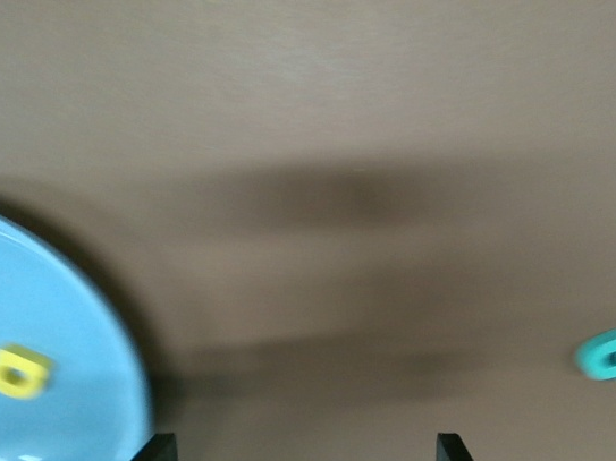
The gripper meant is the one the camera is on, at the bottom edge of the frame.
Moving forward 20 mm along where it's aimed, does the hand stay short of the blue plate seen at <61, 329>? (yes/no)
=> yes
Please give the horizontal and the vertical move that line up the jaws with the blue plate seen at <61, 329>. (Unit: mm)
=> 122 to the left, 33 up
